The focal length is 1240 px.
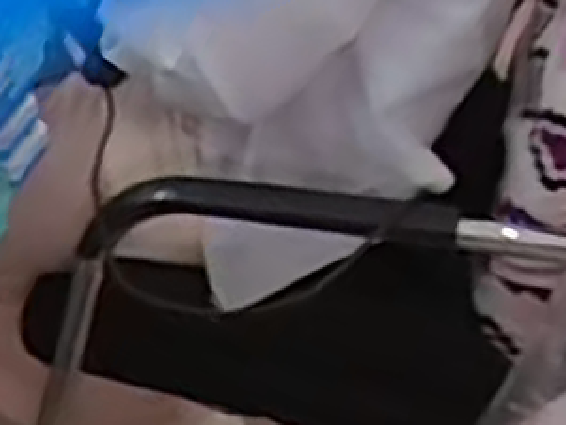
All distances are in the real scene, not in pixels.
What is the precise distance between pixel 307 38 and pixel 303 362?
259 mm

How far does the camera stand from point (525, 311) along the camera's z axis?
0.868 metres

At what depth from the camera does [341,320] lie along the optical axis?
0.903 m

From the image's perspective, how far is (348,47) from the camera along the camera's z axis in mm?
807

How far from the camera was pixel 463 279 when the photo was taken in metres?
0.891

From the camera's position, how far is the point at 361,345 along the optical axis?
0.917 metres

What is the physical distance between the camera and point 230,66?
32.60 inches

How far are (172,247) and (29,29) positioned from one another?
0.635 feet

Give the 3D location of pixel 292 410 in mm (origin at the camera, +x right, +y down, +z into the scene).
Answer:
(7, 156, 978)

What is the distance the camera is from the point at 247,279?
918 mm

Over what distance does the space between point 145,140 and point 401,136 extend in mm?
201

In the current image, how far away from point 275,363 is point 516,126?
25.2 cm

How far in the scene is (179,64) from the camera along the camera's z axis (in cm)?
83.6

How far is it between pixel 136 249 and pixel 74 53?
165mm

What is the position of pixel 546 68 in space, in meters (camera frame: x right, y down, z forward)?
(0.175, -0.095, 0.817)

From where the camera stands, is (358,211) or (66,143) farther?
(66,143)

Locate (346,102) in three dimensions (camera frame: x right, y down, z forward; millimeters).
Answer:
(43, -74, 839)

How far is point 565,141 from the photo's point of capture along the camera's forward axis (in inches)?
31.23

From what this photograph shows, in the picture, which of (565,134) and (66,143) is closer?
(565,134)

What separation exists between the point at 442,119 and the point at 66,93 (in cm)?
26.8

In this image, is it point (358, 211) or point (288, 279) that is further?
point (288, 279)
